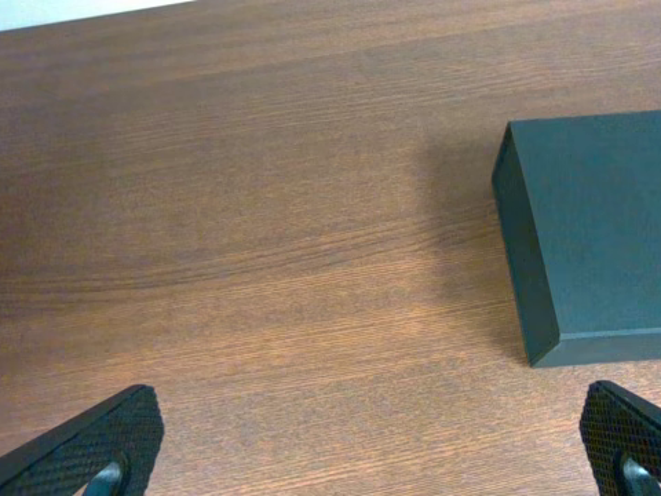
In camera coordinates, the box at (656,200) has a depth of 0.323 metres.
Aligning the TCP with the box requires a shift to the right.
